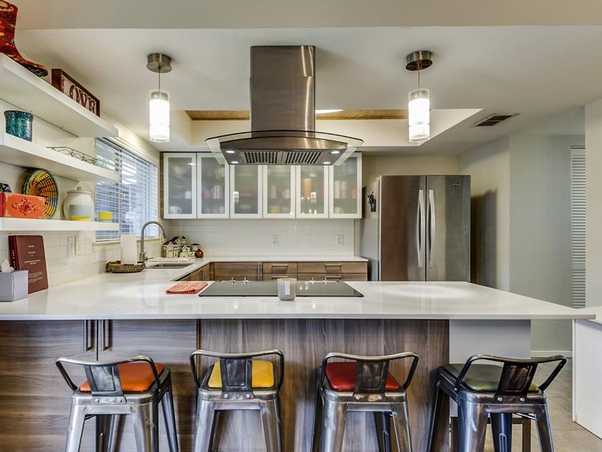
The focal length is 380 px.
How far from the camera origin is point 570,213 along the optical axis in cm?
373

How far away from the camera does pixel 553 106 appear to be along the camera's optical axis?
2.84 metres

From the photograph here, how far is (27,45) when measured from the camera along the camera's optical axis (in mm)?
1841

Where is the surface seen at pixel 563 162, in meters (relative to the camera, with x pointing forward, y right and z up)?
(3.71, 2.54, 0.61)

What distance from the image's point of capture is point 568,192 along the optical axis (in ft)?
12.2

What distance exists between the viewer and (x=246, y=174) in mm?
4340

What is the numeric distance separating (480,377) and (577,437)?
142 cm

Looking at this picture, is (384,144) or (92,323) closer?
(92,323)

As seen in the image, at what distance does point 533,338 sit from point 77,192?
415 cm

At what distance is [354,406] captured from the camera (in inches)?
57.5

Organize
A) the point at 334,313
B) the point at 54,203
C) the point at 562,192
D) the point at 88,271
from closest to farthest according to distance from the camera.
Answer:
the point at 334,313, the point at 54,203, the point at 88,271, the point at 562,192

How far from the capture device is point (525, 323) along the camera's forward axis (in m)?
1.77

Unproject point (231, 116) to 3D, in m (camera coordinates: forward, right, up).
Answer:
(3.92, -0.72, 1.14)

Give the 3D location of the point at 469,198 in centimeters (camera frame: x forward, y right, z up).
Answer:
(375, 166, 27)

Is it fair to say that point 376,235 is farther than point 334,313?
Yes

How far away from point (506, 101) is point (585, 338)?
1.67 metres

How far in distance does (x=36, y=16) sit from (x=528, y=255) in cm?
414

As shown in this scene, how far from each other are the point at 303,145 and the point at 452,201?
234 centimetres

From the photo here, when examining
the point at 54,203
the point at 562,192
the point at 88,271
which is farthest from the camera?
the point at 562,192

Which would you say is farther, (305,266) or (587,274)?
(305,266)

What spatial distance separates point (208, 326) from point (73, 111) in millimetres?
1329

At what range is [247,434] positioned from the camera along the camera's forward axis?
1763 millimetres

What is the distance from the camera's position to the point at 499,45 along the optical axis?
1.89 m
